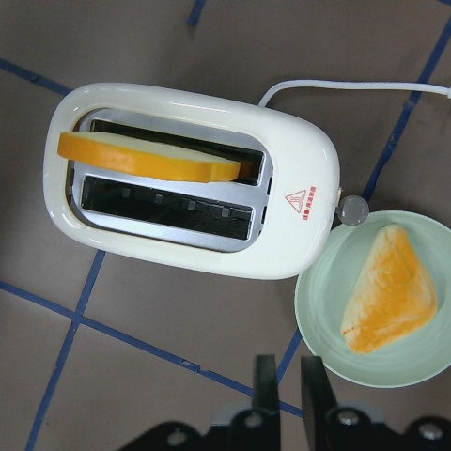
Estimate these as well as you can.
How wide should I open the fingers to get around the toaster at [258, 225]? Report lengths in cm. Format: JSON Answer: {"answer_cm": 12.7}
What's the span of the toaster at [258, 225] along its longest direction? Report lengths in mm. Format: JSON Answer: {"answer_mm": 215}
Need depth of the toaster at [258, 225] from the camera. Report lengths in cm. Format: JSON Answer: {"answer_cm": 32.3}
